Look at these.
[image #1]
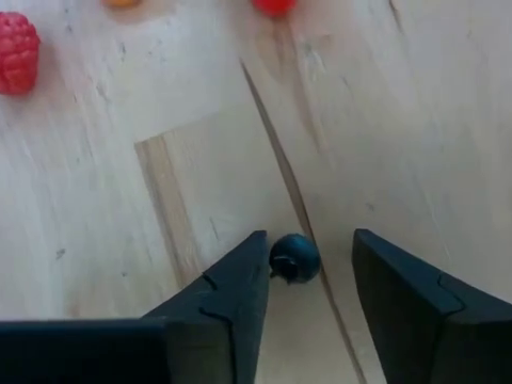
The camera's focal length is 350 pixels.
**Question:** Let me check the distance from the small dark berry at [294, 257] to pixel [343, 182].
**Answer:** 2.8 centimetres

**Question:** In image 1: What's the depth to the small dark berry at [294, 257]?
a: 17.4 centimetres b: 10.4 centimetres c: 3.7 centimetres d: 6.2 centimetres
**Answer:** b

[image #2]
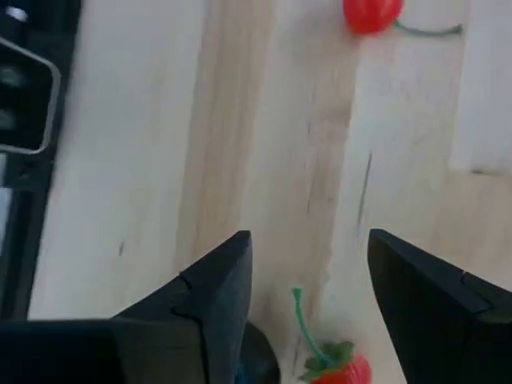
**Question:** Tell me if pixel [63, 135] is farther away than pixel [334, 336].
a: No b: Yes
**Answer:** b

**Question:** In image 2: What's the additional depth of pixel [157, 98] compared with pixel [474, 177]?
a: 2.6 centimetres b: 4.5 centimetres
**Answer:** a

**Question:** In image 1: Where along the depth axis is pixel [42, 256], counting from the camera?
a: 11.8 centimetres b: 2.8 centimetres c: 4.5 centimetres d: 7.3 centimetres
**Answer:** a

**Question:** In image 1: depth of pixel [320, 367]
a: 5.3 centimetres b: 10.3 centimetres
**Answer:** b

